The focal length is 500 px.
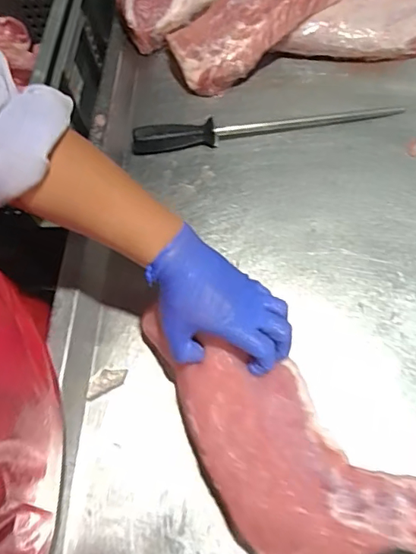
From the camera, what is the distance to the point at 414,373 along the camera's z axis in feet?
1.875

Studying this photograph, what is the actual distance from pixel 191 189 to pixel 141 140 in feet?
0.320

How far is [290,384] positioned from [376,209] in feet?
0.927

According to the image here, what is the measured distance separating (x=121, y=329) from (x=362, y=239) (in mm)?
320

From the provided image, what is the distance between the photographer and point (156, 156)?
0.700 meters

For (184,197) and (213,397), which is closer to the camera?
(213,397)

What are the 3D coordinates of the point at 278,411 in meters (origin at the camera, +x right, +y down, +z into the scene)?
(0.069, 0.121, 0.502)

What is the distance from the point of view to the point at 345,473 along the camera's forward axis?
0.481m

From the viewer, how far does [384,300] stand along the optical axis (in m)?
0.602

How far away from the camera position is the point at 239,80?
741 millimetres

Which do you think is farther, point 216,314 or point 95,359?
point 95,359

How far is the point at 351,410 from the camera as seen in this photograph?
566mm

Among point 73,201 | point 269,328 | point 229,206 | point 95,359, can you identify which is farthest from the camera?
point 229,206

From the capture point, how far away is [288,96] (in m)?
0.736

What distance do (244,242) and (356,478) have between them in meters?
0.290

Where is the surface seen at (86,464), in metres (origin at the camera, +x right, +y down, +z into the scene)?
(-0.119, 0.180, 0.563)

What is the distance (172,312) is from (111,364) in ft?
0.472

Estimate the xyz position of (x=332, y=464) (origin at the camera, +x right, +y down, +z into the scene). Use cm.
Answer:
(11.4, 16.2, 48.4)

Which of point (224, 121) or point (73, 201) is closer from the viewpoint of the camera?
point (73, 201)

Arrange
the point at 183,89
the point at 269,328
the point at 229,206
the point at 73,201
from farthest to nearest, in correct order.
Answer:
the point at 183,89 > the point at 229,206 > the point at 269,328 > the point at 73,201

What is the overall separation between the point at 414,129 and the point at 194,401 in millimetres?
501

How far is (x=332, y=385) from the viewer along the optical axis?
0.575m

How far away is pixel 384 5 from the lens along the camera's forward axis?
0.736m
